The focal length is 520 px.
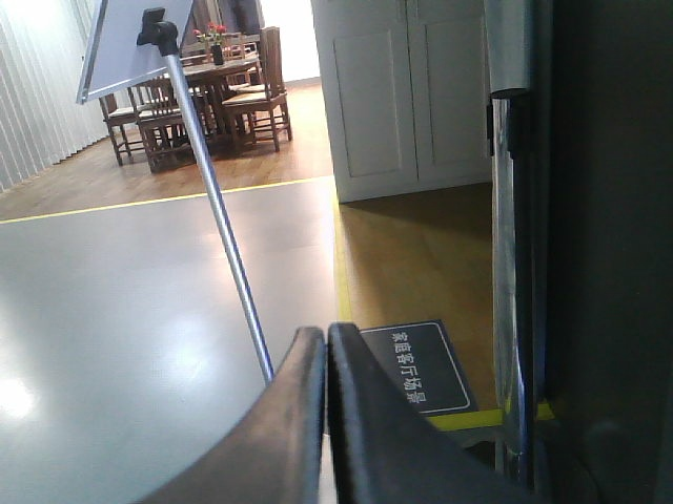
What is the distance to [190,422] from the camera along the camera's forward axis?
1589 millimetres

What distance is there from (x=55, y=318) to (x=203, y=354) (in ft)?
2.92

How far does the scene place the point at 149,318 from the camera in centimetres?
220.9

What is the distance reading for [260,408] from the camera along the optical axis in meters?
0.08

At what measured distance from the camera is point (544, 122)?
40.24 inches

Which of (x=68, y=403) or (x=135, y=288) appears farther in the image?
(x=135, y=288)

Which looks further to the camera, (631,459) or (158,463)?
(158,463)

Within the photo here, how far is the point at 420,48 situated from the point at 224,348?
5.723 feet

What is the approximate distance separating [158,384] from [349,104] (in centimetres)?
169.5

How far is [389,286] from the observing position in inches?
80.06

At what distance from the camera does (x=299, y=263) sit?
2.39 metres

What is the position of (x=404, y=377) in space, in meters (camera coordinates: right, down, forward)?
(0.232, 0.430, 1.518)

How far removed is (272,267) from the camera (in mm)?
2398

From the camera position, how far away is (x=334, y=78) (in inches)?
106.76

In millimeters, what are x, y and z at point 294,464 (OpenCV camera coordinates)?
(-4, 30, 66)

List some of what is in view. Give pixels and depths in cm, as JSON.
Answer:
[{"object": "dark upright panel", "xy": [605, 264], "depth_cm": 91.2}, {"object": "glossy grey floor", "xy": [127, 316], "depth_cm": 226.3}]

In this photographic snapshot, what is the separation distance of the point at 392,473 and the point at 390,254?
2.23m

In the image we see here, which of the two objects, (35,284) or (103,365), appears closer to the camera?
(103,365)
